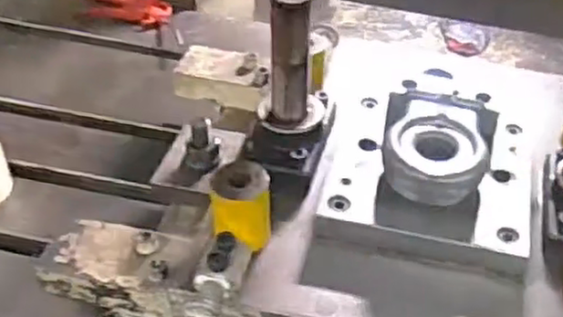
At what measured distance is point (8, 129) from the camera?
3.058 feet

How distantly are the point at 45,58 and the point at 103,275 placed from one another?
698mm

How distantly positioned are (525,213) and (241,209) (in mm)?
267

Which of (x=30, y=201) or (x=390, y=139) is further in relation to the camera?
(x=30, y=201)

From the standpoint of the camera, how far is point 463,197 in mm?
637

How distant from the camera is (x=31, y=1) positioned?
1.150 metres

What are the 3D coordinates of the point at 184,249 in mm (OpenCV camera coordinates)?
(-88, 86, 658)

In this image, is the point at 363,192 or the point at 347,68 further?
the point at 347,68

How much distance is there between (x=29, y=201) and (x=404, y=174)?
1.494ft

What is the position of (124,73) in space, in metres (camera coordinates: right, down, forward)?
(-0.225, -0.123, 1.054)

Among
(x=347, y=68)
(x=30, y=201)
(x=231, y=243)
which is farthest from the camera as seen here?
(x=347, y=68)

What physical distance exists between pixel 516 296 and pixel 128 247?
36.1 cm

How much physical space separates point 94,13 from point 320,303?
73.0 centimetres

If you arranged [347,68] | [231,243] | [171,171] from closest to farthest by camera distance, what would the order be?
[231,243], [171,171], [347,68]

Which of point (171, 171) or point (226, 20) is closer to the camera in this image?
point (171, 171)

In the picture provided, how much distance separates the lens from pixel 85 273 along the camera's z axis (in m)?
0.643

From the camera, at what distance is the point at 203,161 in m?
0.762

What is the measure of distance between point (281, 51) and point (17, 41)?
657mm

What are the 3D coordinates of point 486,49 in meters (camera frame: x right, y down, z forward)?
(0.484, -0.257, 1.579)

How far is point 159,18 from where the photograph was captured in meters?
1.115

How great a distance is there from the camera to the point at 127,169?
34.76 inches

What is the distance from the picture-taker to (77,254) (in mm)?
659

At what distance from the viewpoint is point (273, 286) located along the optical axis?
1.994 feet
